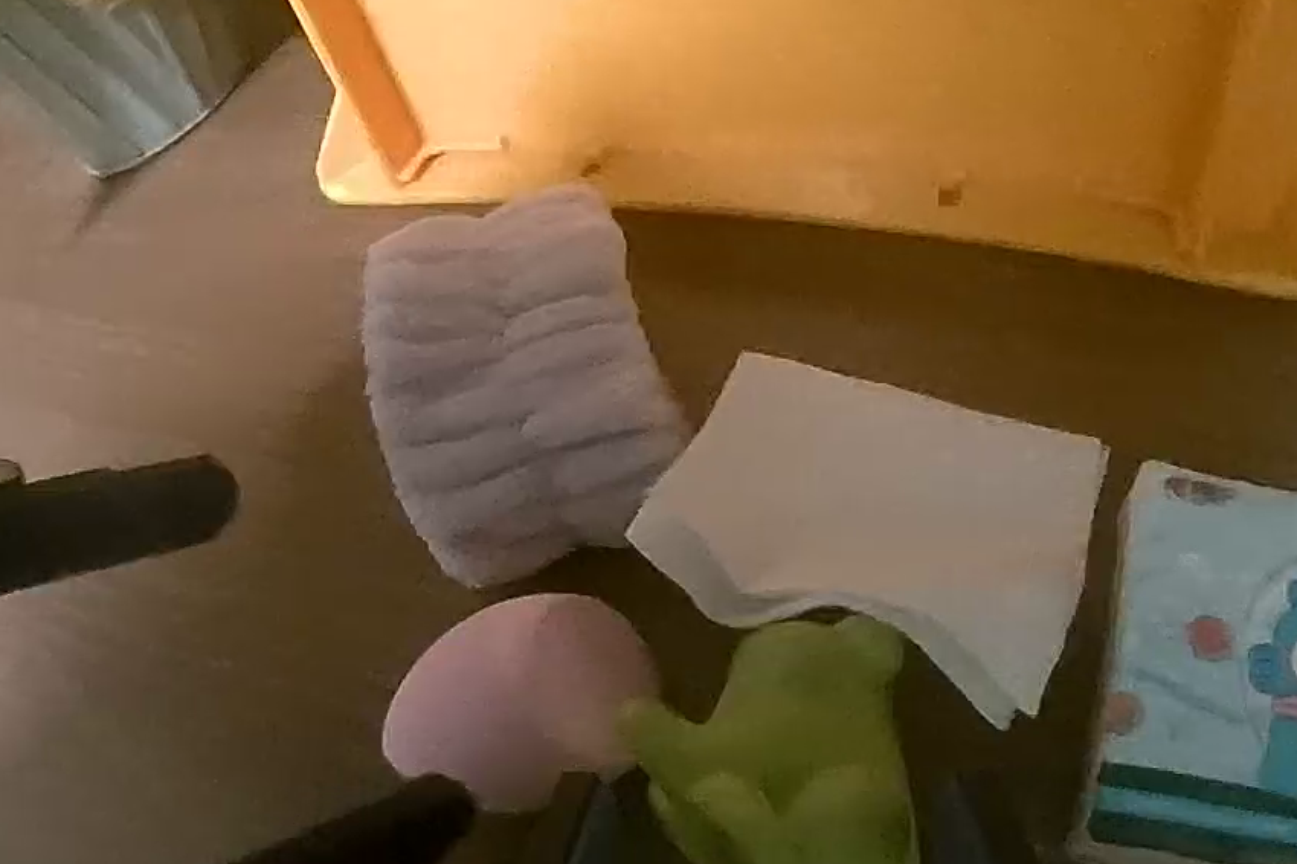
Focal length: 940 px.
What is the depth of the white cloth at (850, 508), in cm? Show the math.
Actual size: about 7.9 cm
Edges: (688, 447), (1079, 595)
Apparent size = sqrt((1079 - 688)^2 + (595 - 447)^2) = 418 px
Depth = focal length * actual size / apparent size = 940 * 7.9 / 418 = 17.8 cm
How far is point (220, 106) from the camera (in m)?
0.319
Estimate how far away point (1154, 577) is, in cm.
15.1
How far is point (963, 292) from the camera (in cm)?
21.5
